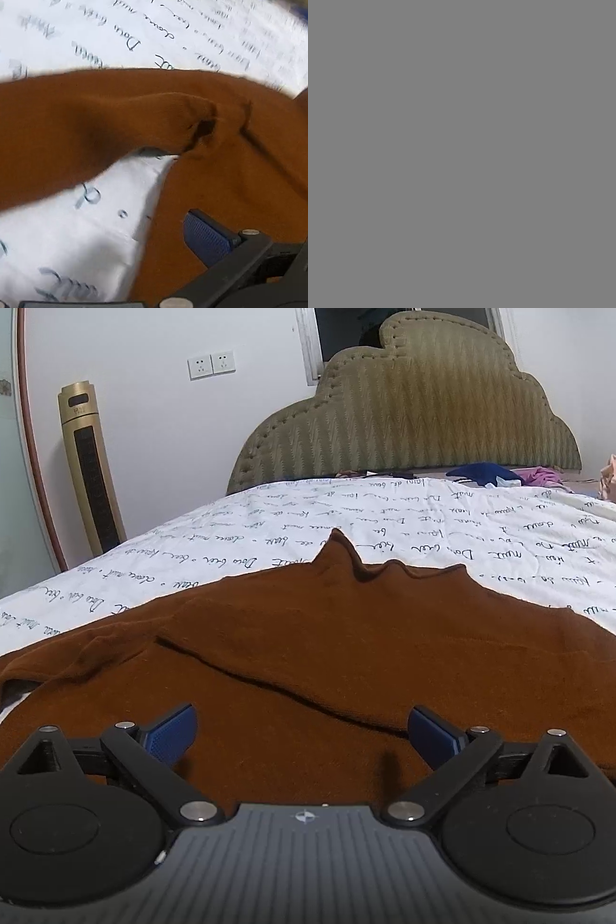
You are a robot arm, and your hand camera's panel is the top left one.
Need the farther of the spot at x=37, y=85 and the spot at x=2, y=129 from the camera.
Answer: Looks like the spot at x=37, y=85.
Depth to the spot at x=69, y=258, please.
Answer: About 170 millimeters from the camera.
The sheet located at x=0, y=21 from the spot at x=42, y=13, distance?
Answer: 51 millimeters or so.
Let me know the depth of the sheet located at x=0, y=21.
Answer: About 261 millimeters from the camera.
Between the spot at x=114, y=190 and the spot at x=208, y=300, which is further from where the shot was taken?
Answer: the spot at x=114, y=190
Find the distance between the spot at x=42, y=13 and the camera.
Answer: 297 millimeters or so.
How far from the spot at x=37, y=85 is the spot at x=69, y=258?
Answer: roughly 133 millimeters
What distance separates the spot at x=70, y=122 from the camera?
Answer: The depth is 215 millimeters.
